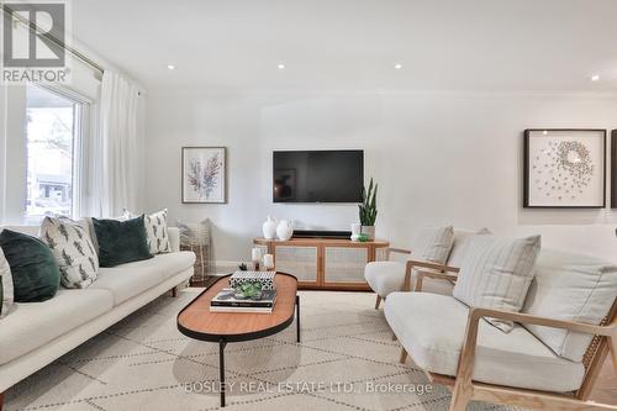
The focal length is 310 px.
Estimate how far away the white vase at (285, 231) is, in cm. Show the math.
Edge pixels: (284, 219), (284, 241)
Real size ≈ 26.1 cm
Apparent size = 241 - 219 = 22 px
Depth = focal length · real size / apparent size = 310 · 26.1 / 22 = 367.8 cm
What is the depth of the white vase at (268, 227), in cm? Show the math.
Edge pixels: (270, 216), (267, 239)
Real size ≈ 28.5 cm
Apparent size = √((270 - 267)² + (239 - 216)²) = 23 px
Depth = focal length · real size / apparent size = 310 · 28.5 / 23 = 384.1 cm
